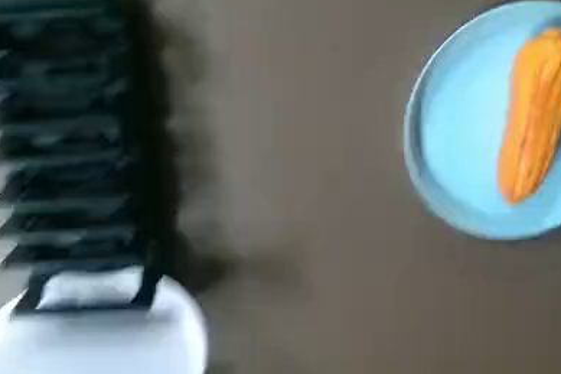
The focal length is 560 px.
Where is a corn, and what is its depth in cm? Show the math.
Location: (538, 113)
Edge pixels: (519, 203), (554, 27)
Size in pixels = √((554 - 519)² + (203 - 27)²) = 179 px
Real size ≈ 13.4 cm
Distance from the camera = focal length × real size / size in pixels = 560 × 13.4 / 179 = 41.9 cm
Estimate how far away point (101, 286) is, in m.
0.445
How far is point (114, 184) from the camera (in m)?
0.421
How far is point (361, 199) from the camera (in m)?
0.472
